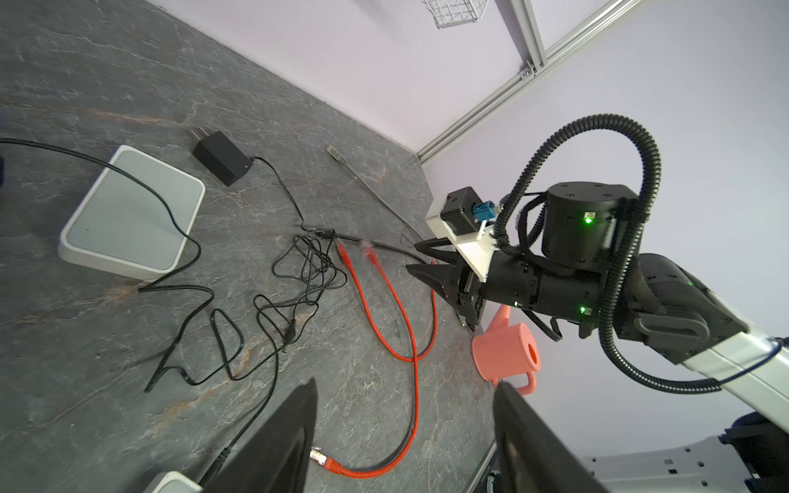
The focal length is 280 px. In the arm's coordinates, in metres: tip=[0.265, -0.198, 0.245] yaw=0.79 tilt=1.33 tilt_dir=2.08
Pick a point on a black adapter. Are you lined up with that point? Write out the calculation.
Black adapter: at (218, 153)
Going straight down, the gripper lands at: (165, 465)
Error right in the image ~ -0.086 m (measured parallel to the ground, though from here the point appears right of the landing spot)
Error up in the image ~ 0.258 m
Image right, in the arm's axes = (cos(yaw), sin(yaw)) = (cos(0.79), sin(0.79)) = (0.704, 0.710)
Image up, in the arm's axes = (-sin(yaw), cos(yaw)) = (-0.710, 0.704)
Move = error right * image right + error up * image up = -0.086 * (0.704, 0.710) + 0.258 * (-0.710, 0.704) = (-0.244, 0.121) m
Goal = tip + move = (0.265, -0.198) + (-0.244, 0.121) = (0.021, -0.077) m
Length of the move = sqrt((-0.244)**2 + 0.121**2) = 0.272 m
Lined up (within 0.02 m)? 0.272 >= 0.02, so no
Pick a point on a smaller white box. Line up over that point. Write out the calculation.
Smaller white box: at (121, 237)
Going straight down, the gripper lands at: (165, 465)
Error right in the image ~ -0.103 m
Error up in the image ~ 0.128 m
Image right, in the arm's axes = (cos(yaw), sin(yaw)) = (cos(0.79), sin(0.79)) = (0.704, 0.710)
Image up, in the arm's axes = (-sin(yaw), cos(yaw)) = (-0.710, 0.704)
Move = error right * image right + error up * image up = -0.103 * (0.704, 0.710) + 0.128 * (-0.710, 0.704) = (-0.163, 0.017) m
Goal = tip + move = (0.265, -0.198) + (-0.163, 0.017) = (0.102, -0.181) m
Length of the move = sqrt((-0.163)**2 + 0.017**2) = 0.164 m
Lined up to begin with (within 0.02 m)? 0.164 >= 0.02, so no
